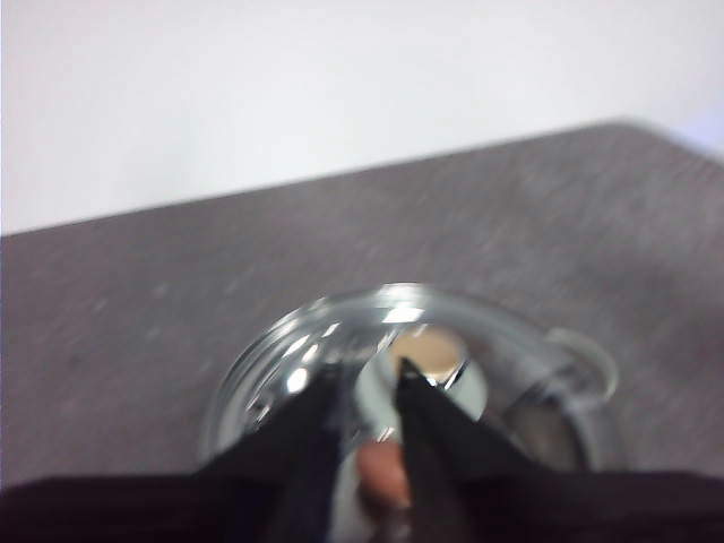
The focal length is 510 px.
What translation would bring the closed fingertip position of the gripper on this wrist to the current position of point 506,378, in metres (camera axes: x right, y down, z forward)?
(0.098, 0.049, 0.237)

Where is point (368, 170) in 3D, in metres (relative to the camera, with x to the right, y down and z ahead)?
(-0.003, -0.166, 0.835)

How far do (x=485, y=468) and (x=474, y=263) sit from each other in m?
0.583

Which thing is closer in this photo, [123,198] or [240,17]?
[240,17]

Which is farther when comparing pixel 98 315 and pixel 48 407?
pixel 98 315

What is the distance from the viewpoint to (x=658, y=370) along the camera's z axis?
0.519 m

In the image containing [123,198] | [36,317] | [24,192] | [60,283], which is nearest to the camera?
[36,317]

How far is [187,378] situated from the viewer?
0.508 m

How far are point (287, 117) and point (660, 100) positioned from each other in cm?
79.4

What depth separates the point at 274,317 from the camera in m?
0.566

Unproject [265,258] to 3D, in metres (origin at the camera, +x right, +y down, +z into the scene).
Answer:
(-0.133, -0.017, 0.648)

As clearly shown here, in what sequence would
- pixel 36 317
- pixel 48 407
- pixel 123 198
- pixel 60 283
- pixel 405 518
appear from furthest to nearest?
pixel 123 198 > pixel 60 283 > pixel 36 317 > pixel 48 407 > pixel 405 518

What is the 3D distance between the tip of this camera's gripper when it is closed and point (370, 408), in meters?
0.159

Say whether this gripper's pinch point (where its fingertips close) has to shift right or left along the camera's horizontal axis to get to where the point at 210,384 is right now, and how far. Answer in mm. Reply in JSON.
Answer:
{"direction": "left", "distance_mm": 155}

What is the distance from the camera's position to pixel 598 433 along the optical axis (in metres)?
0.322

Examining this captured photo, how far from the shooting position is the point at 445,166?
0.852 m

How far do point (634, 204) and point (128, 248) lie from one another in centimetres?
71.7

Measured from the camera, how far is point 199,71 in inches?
26.45

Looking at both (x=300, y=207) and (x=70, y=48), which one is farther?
(x=300, y=207)

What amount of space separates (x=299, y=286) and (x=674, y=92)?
941mm

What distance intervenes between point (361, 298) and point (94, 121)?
1.559ft

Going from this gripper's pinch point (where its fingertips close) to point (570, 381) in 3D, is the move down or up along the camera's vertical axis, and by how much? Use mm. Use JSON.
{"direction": "down", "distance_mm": 48}

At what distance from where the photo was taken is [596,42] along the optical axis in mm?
911

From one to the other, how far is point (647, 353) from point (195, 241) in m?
0.557

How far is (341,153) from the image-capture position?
830 mm

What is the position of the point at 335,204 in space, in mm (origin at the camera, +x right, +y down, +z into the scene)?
(-51, -100, 750)

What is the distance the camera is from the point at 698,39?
3.307 ft
